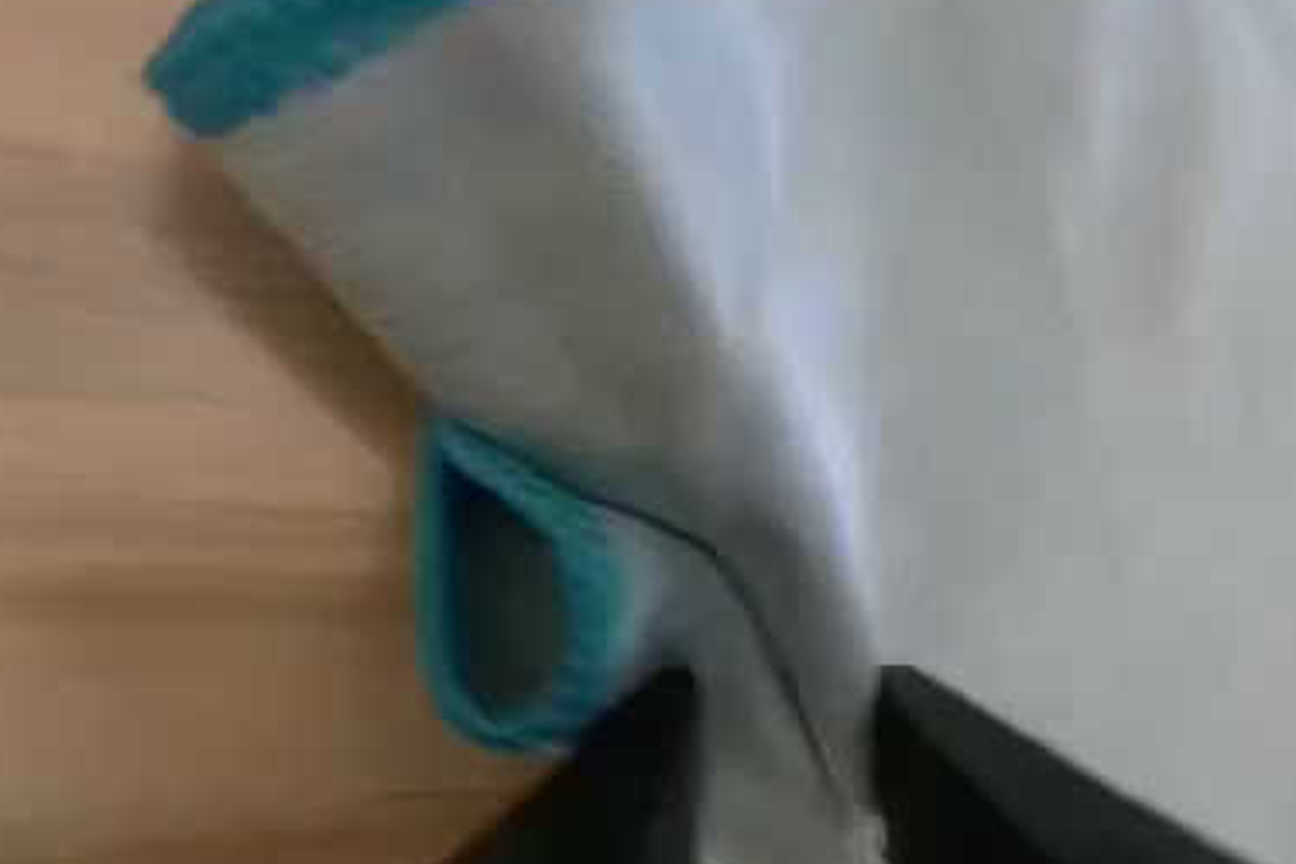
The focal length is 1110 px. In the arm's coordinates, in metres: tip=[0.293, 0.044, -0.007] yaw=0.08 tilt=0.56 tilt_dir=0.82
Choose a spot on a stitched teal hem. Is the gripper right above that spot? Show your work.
Stitched teal hem: at (581, 605)
Going straight down, the gripper lands at: (761, 716)
Gap right in the picture ≈ -0.022 m
Gap up in the picture ≈ 0.012 m
Picture right, in the arm's axes = (cos(yaw), sin(yaw)) = (cos(0.08), sin(0.08)) = (0.997, 0.080)
Picture up, in the arm's axes = (-sin(yaw), cos(yaw)) = (-0.080, 0.997)
Move = gap right × picture right + gap up × picture up = -0.022 × (0.997, 0.080) + 0.012 × (-0.080, 0.997) = (-0.023, 0.010) m
Target = tip + move = (0.293, 0.044) + (-0.023, 0.010) = (0.270, 0.054) m
Length of the move = √((-0.023)² + 0.010²) = 0.025 m
Lined up (within 0.02 m)? 0.025 ≥ 0.02, so no
